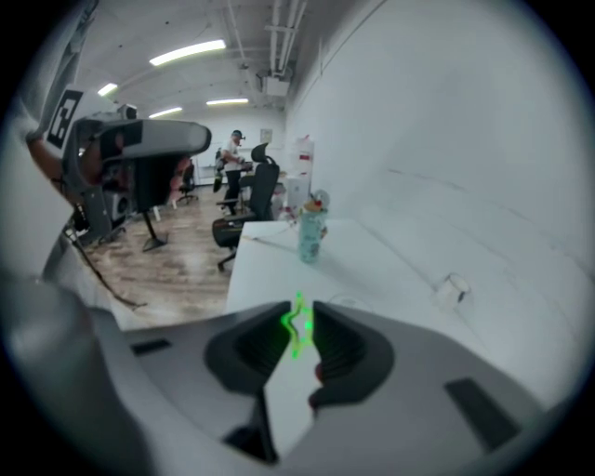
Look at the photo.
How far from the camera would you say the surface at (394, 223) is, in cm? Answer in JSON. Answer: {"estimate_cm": 53.1}
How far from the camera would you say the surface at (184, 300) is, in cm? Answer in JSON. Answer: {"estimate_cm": 100.3}
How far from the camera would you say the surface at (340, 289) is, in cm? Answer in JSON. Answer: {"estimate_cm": 35.5}
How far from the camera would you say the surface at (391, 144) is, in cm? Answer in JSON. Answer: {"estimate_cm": 49.3}
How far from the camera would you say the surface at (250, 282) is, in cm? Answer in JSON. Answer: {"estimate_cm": 35.7}
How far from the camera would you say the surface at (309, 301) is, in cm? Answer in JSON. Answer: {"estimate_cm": 31.8}
